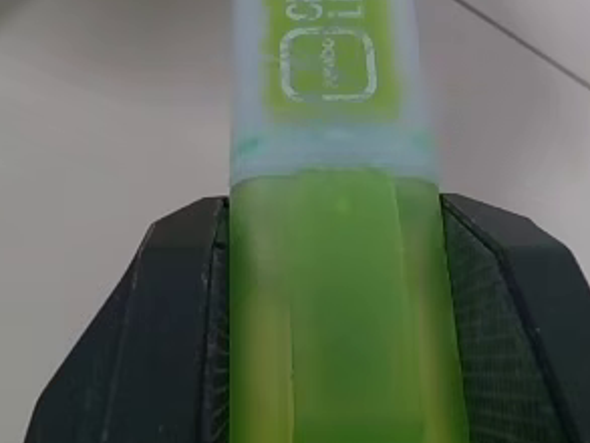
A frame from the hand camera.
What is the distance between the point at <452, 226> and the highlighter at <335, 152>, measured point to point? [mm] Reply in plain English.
Straight-line distance, the point at <452, 226> to the highlighter at <335, 152>: 15 mm.
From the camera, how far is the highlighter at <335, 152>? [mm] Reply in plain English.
Along the camera's viewing axis, the highlighter at <335, 152> is 91 mm out.
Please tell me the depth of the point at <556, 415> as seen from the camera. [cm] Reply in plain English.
The range from the camera to the point at <556, 415> is 6.3 cm.
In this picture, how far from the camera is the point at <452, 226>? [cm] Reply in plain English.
The point at <452, 226> lies at roughly 8.8 cm from the camera.
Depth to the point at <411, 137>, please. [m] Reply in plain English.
In this image, the depth of the point at <411, 137> is roughly 0.093 m.
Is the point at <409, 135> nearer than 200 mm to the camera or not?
Yes.
